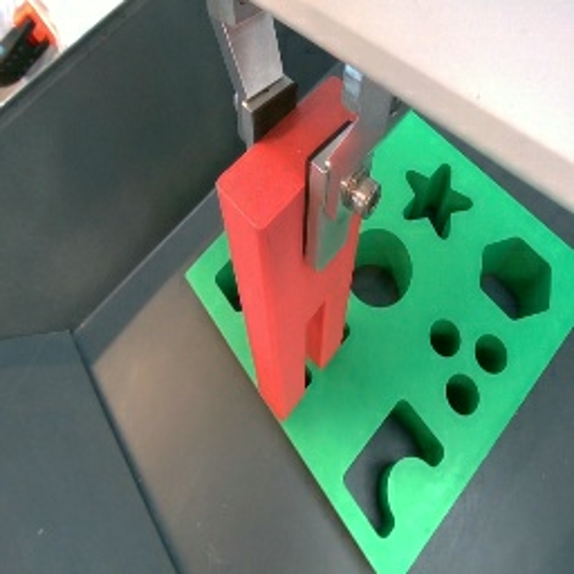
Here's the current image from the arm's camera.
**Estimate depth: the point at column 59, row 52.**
around 28.7 cm

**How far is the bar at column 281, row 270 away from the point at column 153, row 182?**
around 24.2 cm

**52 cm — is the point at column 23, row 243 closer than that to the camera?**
yes

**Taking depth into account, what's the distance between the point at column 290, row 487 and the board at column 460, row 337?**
around 15.8 cm

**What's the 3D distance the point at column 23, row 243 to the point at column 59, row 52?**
around 12.2 cm

